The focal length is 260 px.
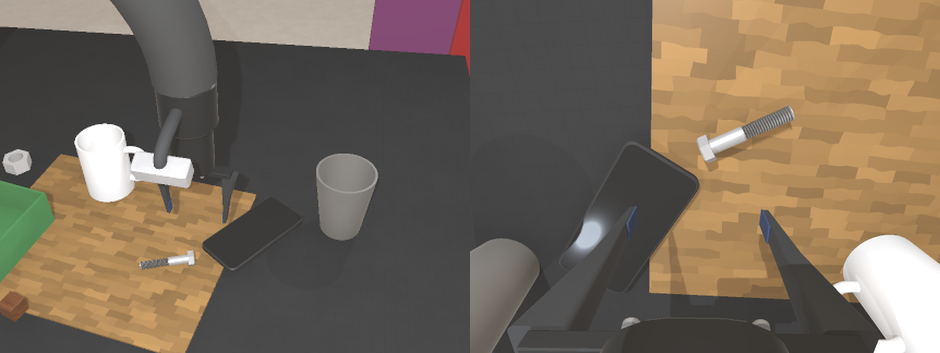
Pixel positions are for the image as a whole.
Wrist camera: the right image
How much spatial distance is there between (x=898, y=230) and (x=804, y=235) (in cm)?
8.8

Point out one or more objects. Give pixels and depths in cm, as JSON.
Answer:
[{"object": "mug", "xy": [897, 292], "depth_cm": 19.5}, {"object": "bolt", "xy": [743, 133], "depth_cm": 18.9}, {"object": "phone", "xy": [626, 188], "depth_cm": 21.0}]

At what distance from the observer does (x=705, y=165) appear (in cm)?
21.3

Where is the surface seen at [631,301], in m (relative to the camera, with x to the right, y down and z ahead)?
(-0.076, 0.129, 0.267)

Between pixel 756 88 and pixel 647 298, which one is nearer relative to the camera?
pixel 756 88

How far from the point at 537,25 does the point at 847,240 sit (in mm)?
305

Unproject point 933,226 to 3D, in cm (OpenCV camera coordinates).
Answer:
(21.2, 4.6, 23.9)

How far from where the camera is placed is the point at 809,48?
18.4cm

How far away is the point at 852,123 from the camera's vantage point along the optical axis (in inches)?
8.01

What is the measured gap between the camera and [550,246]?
0.24 m

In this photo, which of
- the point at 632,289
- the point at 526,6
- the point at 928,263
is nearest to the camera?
the point at 526,6

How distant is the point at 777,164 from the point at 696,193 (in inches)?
2.83

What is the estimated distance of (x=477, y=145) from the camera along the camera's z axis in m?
0.21

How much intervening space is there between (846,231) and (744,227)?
0.10 metres

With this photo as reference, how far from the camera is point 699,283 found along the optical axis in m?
0.26

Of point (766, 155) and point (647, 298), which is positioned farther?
point (647, 298)

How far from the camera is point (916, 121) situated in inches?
8.04

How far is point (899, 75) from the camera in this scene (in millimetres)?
192
